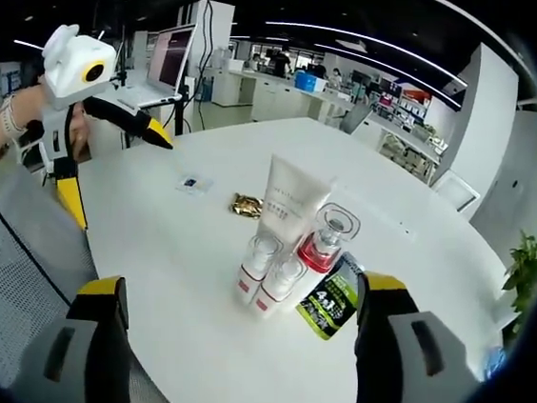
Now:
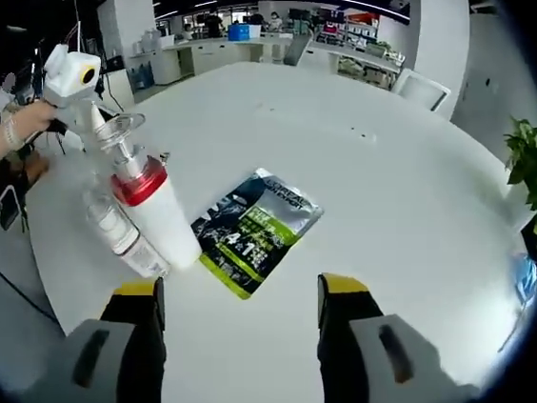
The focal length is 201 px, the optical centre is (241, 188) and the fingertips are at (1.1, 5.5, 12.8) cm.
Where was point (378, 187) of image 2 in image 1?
[409, 276]
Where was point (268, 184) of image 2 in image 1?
[345, 258]
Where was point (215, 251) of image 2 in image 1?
[307, 301]
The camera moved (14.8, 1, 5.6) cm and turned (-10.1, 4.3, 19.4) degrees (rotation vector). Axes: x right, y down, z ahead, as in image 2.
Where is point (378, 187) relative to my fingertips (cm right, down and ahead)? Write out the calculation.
Match in image 1: (409, 276)
Lens distortion: too large to triangulate
Depth by eye ≈ 26.7 cm
Right of the camera ≈ 21.8 cm
Down from the camera ≈ -0.2 cm
Offset = (right, down, depth) − fingertips = (21.8, -0.2, 26.7) − (1.1, 5.5, 12.8) = (20.7, -5.7, 13.9) cm
Between the fingers? no
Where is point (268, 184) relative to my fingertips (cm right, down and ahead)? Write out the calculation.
Match in image 1: (345, 258)
Lens distortion: too large to triangulate
Depth by eye ≈ 28.4 cm
Right of the camera = (x − centre x) × depth / focal length = (268 − 241) × 28.4 / 201 = 3.8 cm
Down from the camera = (y − centre y) × depth / focal length = (184 − 188) × 28.4 / 201 = -0.6 cm
Offset = (right, down, depth) − fingertips = (3.8, -0.6, 28.4) − (1.1, 5.5, 12.8) = (2.7, -6.1, 15.6) cm
Between the fingers? no
